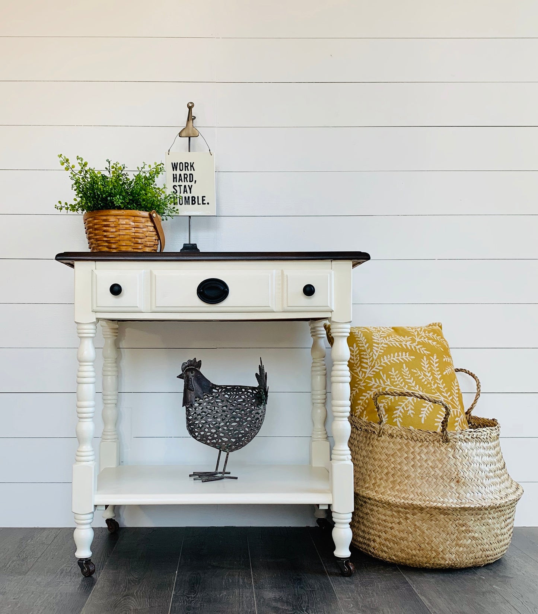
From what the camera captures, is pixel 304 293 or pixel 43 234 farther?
pixel 43 234

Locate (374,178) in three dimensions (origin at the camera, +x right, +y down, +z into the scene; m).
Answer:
(0.35, -0.43, 1.69)

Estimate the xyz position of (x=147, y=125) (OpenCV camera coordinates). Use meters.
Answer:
(-0.40, -0.60, 1.67)

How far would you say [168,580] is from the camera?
126 centimetres

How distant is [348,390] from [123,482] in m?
0.66

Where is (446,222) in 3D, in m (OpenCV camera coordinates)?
(0.59, -0.28, 1.70)

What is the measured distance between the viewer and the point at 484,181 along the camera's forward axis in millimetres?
1707

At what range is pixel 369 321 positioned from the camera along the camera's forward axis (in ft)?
5.53

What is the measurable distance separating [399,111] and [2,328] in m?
1.49

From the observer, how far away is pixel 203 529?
161 cm

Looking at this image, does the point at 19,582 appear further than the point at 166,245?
No

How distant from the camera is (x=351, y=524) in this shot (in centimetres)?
141

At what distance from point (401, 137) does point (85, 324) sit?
117 cm

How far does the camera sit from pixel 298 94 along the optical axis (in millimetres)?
1687

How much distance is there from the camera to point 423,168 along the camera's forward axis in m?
1.70

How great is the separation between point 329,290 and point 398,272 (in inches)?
19.9

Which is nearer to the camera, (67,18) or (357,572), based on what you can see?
(357,572)

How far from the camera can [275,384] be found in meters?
1.67

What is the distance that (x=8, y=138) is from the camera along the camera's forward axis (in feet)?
5.44

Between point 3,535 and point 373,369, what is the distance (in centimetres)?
124

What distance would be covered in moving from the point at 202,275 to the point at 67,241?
630mm
